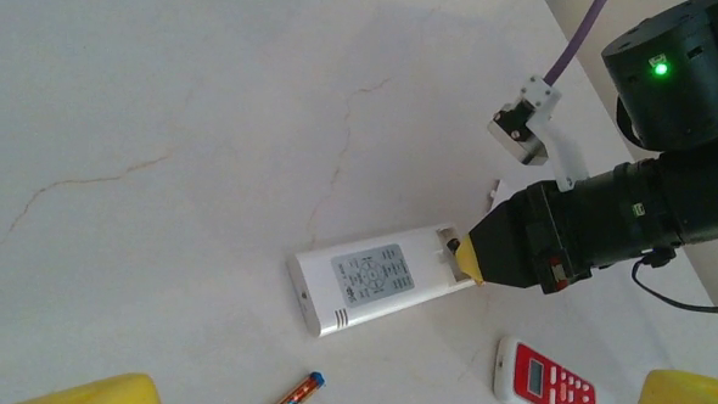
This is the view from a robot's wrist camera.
Query: Turn the image a quarter turn counterclockwise. Which of the white remote at pixel (371, 280) or the red remote at pixel (557, 390) would then be further right?
Result: the red remote
Query: In OpenGL-style texture coordinates with v = 0 at the bottom of the image, which has the greater v, the white remote at pixel (371, 280) or the red remote at pixel (557, 390)?
Result: the white remote
Query: Is the left half of the image free of the red remote at pixel (557, 390)?
Result: yes
Query: Suppose the red remote at pixel (557, 390) and the white remote at pixel (371, 280) swapped spots. In the image, which side of the red remote at pixel (557, 390) would the white remote at pixel (371, 280) then be on: left or right?
Result: right
